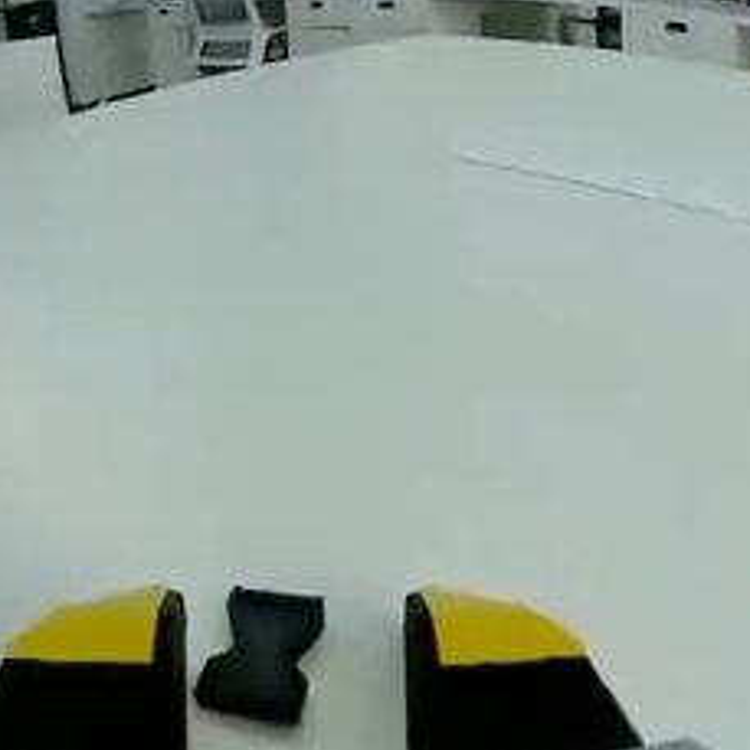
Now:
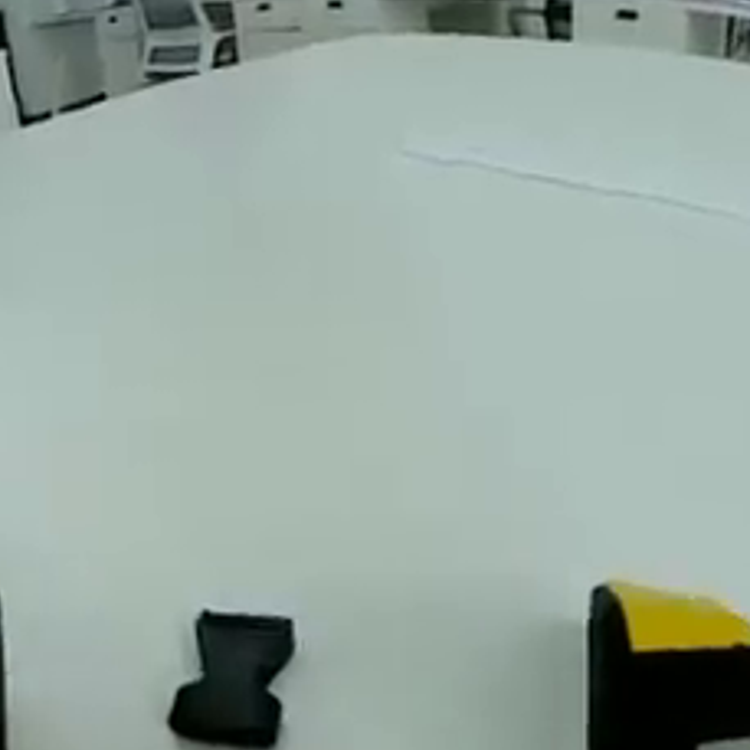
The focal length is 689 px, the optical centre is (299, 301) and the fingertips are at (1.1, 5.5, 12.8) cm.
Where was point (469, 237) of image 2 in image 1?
[520, 231]
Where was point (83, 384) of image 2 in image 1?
[132, 361]
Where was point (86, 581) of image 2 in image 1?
[121, 555]
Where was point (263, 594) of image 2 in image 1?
[291, 574]
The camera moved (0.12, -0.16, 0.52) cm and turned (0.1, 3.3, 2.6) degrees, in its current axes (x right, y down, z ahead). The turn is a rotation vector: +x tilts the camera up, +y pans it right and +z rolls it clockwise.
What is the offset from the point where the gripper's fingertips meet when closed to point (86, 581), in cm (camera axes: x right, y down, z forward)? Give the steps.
Match in image 1: (121, 555)
Lens distortion: too large to triangulate
Depth by eye ≈ 14.5 cm
Right of the camera ≈ -4.9 cm
Down from the camera ≈ 6.5 cm
Offset = (right, down, depth) - fingertips = (-4.9, 6.5, 14.5) - (1.1, 5.5, 12.8) = (-6.0, 1.0, 1.7) cm
Is that point where the fingertips would close? no
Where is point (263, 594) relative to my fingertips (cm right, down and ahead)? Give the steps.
Match in image 1: (291, 574)
Lens distortion: too large to triangulate
Depth by eye ≈ 13.9 cm
Right of the camera ≈ -0.8 cm
Down from the camera ≈ 6.3 cm
Offset = (right, down, depth) - fingertips = (-0.8, 6.3, 13.9) - (1.1, 5.5, 12.8) = (-1.9, 0.8, 1.1) cm
Is that point where the fingertips would close? maybe
